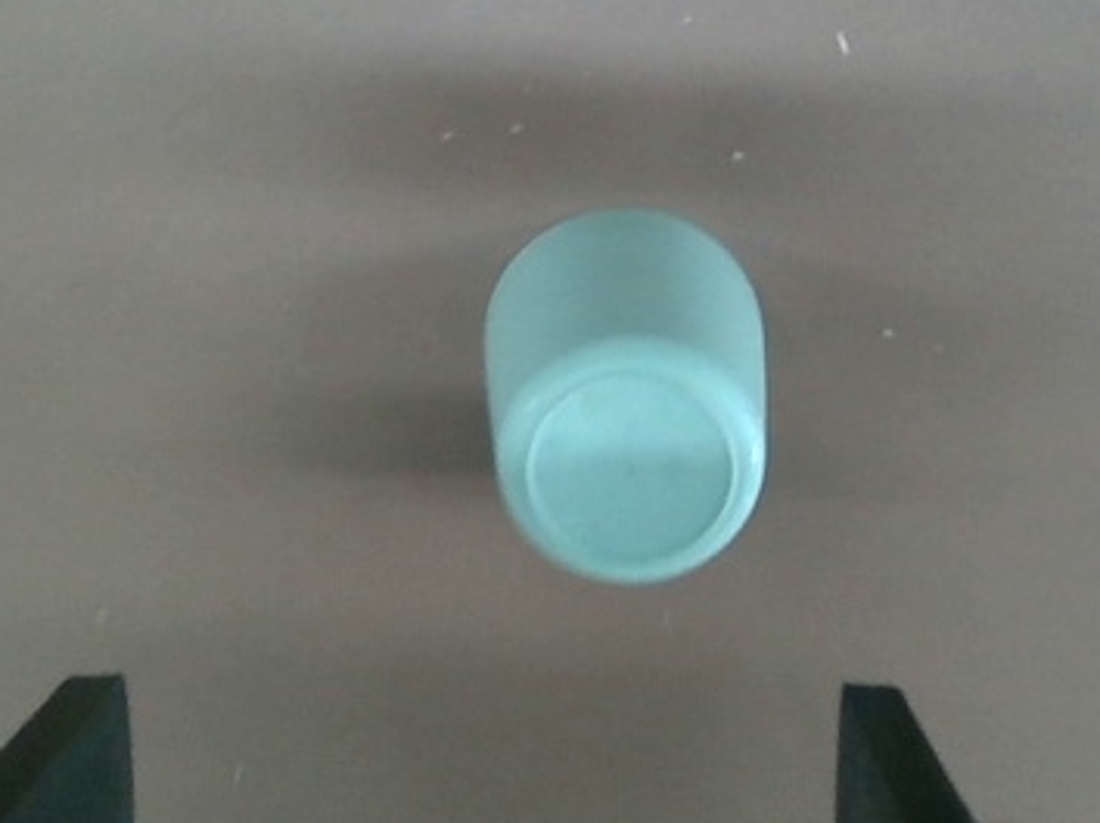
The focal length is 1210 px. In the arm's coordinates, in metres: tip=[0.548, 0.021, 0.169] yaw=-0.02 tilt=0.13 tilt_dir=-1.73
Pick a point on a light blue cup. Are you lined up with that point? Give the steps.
Light blue cup: pixel (626, 395)
Going straight down, the gripper lands at: (528, 453)
Gap right in the image ≈ 0.021 m
Gap up in the image ≈ 0.012 m
Image right, in the arm's axes = (cos(yaw), sin(yaw)) = (cos(-0.02), sin(-0.02)) = (1.000, -0.020)
Image up, in the arm's axes = (-sin(yaw), cos(yaw)) = (0.020, 1.000)
Move = gap right * image right + gap up * image up = 0.021 * (1.000, -0.020) + 0.012 * (0.020, 1.000) = (0.021, 0.012) m
Target = tip + move = (0.548, 0.021) + (0.021, 0.012) = (0.569, 0.033) m
Length of the move = sqrt(0.021^2 + 0.012^2) = 0.024 m
Lined up (within 0.02 m)? 0.024 >= 0.02, so no
